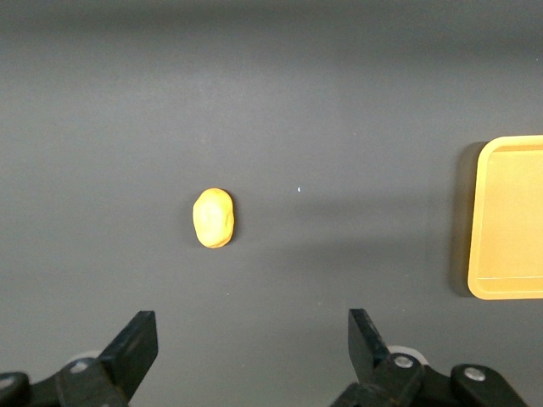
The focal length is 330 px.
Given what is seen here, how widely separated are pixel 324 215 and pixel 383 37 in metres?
0.281

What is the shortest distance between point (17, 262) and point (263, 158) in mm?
463

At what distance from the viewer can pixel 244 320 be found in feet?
1.903

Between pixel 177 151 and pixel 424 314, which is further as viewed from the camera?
pixel 424 314

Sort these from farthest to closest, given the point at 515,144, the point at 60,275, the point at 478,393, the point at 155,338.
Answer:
the point at 60,275, the point at 515,144, the point at 155,338, the point at 478,393

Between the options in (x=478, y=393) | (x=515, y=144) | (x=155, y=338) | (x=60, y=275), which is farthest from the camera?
(x=60, y=275)

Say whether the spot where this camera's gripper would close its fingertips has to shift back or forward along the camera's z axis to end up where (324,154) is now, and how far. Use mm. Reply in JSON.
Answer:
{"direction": "forward", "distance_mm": 353}

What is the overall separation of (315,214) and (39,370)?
0.588m

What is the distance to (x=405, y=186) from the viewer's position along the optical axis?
0.525 metres

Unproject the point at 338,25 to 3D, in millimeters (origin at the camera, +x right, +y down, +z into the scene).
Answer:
(93, -265, 477)

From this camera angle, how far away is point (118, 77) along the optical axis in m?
0.498

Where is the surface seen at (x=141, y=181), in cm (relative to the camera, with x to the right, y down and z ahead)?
(-21.5, -4.2, 53.1)

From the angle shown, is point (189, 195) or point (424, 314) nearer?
point (189, 195)

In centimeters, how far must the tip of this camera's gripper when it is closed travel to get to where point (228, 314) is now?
43.8

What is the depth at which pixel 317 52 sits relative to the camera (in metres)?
0.485

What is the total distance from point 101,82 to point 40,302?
1.308ft

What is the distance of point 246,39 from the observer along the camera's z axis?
48.3cm

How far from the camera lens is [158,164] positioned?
20.68 inches

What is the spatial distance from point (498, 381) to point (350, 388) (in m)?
0.046

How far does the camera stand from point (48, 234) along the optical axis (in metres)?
0.552

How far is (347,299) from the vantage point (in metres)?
0.568

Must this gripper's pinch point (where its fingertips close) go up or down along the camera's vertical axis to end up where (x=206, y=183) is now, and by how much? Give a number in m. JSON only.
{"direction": "up", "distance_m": 0.100}

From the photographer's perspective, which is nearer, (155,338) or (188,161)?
(155,338)

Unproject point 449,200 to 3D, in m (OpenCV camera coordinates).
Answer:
(0.282, -0.011, 0.527)

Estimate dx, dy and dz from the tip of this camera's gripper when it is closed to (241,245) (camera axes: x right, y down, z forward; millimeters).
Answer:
(-45, 2, 388)

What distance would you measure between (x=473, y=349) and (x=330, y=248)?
1.065 feet

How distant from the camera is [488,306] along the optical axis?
0.565m
